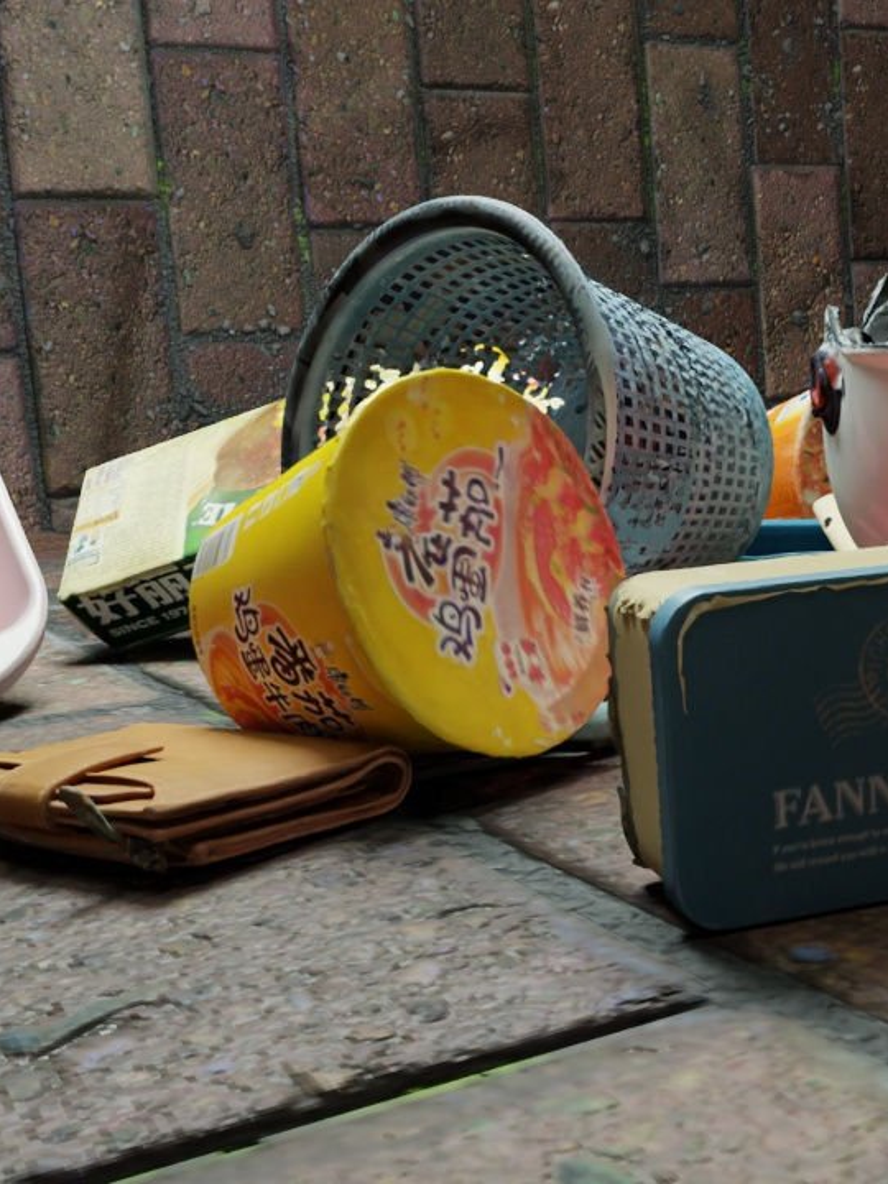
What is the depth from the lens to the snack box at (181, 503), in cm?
92.8
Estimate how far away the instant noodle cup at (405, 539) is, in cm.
55.4
